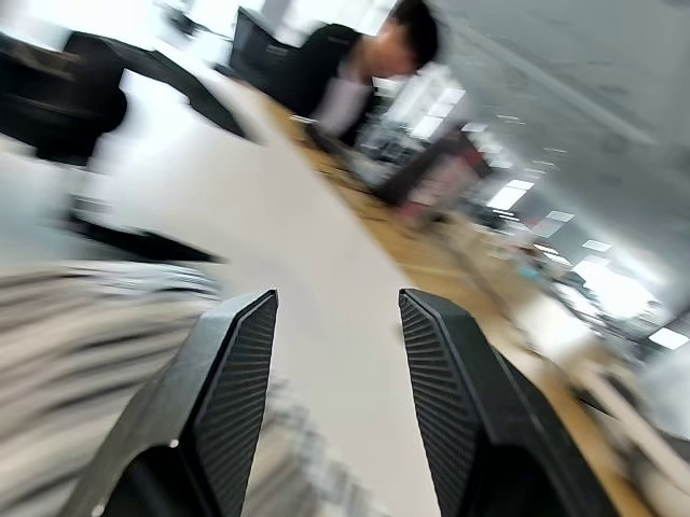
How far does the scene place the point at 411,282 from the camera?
0.51m

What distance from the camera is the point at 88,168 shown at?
179 mm

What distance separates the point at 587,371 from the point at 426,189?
1.528ft

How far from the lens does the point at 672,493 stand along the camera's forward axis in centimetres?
39.4

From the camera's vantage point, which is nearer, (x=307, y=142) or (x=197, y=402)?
(x=197, y=402)

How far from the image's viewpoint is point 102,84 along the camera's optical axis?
16.1 cm

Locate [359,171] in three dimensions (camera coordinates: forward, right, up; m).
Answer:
(0.839, 0.044, 0.273)

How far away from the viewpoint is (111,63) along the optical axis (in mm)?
160

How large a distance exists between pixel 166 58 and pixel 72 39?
45 mm

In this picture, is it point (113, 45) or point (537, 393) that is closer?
point (537, 393)

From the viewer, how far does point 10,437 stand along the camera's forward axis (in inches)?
4.28

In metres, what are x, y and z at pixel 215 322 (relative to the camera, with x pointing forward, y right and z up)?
(0.074, -0.029, -0.010)

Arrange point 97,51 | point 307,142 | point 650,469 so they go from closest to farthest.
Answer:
1. point 97,51
2. point 650,469
3. point 307,142

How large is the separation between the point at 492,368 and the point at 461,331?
0.01 metres

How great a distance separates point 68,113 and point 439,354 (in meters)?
0.20

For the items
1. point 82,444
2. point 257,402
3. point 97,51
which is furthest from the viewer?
point 97,51

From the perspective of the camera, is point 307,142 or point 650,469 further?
point 307,142

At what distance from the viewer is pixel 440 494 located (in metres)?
0.07

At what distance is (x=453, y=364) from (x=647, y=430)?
595 millimetres

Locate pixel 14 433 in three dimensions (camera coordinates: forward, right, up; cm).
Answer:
(11.0, -11.3, -5.4)

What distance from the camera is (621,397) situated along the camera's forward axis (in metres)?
0.52

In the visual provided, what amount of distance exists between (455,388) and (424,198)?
0.73 metres

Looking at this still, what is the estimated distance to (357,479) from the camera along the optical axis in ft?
0.61
